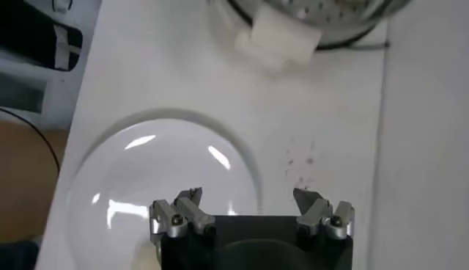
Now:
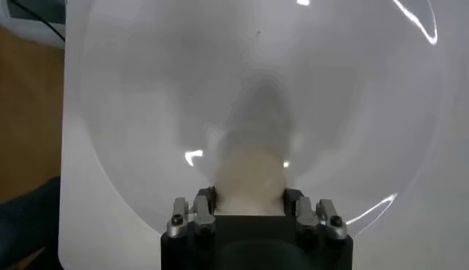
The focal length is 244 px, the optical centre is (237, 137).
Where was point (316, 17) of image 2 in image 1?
[199, 172]
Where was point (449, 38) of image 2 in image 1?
[267, 183]
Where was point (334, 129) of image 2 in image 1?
hidden
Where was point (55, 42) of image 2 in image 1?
[25, 123]
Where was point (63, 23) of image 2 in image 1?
[37, 110]
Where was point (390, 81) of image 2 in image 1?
[236, 205]
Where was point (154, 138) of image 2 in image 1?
[103, 235]
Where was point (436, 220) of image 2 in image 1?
out of view
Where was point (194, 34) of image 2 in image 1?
[133, 179]
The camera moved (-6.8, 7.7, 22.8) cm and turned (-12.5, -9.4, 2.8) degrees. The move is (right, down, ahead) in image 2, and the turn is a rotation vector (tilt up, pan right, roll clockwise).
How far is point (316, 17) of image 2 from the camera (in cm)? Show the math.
Match in image 1: (199, 172)
Lens distortion: small
Without the rotation = (199, 172) rotated by (12.5, 9.4, -2.8) degrees = (240, 119)
Parallax in y = 119 − 17 = 102 px
Pixels from centre = 119 − 137 = -18 px
Depth = (focal length × move down − pixels from centre × move ahead) / parallax = (244 × 7.7 − (-18) × 22.8) / 102 = (1878.8 − (-410.4)) / 102 = 2289.2 / 102 = 22.4 cm
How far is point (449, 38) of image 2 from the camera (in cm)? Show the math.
Match in image 1: (267, 183)
Lens distortion: small
Without the rotation = (267, 183) rotated by (12.5, 9.4, -2.8) degrees = (309, 127)
Parallax in x = 309 − 449 = -140 px
Pixels from centre = 309 − 237 = 72 px
Depth = (focal length × move right − pixels from centre × move ahead) / parallax = (244 × (-6.8) − 72 × 22.8) / (-140) = (-1659.2 − 1641.6) / (-140) = -3300.8 / (-140) = 23.6 cm
